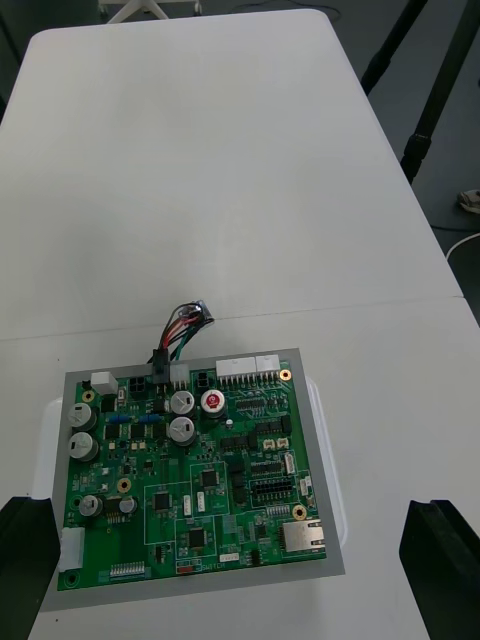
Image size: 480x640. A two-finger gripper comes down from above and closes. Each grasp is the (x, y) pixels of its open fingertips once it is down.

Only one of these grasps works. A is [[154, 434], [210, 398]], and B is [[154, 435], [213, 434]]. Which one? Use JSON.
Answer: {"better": "B", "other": "blocked"}

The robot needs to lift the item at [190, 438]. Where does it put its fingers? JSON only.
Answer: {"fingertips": [[187, 479], [188, 368]]}

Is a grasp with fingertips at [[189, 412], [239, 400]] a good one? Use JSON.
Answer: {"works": false, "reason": "blocked"}

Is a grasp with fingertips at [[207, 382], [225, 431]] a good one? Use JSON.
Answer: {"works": true}

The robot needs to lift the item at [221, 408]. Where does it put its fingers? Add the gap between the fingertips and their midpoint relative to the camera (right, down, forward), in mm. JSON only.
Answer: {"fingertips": [[209, 375], [222, 439]], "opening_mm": 51, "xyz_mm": [-14, 65, 299]}

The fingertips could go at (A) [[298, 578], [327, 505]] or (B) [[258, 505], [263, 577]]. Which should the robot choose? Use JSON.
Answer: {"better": "A", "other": "misses"}

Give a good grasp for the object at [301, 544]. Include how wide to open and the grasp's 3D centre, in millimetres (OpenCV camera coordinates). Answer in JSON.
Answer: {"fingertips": [[299, 503], [307, 574]], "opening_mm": 41, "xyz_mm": [45, 142, 255]}

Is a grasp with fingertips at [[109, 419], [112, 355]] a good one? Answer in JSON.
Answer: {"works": true}

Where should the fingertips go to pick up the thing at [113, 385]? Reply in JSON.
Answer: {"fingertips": [[78, 375], [135, 398]]}

